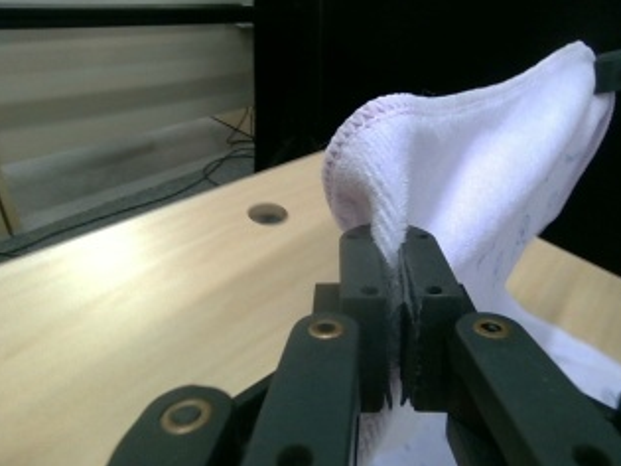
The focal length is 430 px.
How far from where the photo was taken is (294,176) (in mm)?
622

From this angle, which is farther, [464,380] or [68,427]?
[68,427]

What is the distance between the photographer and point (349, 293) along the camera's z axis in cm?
7.9

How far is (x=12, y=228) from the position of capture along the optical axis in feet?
4.585

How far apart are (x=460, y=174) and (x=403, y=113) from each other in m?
0.049

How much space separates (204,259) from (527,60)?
3.060 ft

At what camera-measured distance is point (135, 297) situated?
1.324 feet

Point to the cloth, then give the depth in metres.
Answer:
[476, 182], 0.161 metres

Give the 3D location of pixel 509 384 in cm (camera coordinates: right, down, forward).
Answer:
(2.7, 2.0, 5.5)

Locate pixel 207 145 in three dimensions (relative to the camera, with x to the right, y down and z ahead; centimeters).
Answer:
(-49.6, -42.9, 213.7)

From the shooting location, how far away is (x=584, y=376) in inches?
14.76

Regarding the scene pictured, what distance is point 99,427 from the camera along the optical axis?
30.3 centimetres

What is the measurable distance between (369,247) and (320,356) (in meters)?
0.038

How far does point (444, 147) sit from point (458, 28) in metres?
1.094

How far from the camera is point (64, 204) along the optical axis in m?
1.588

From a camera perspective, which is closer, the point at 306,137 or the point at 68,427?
the point at 68,427

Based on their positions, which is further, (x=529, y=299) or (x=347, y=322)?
(x=529, y=299)

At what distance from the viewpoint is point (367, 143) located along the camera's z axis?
0.110 m
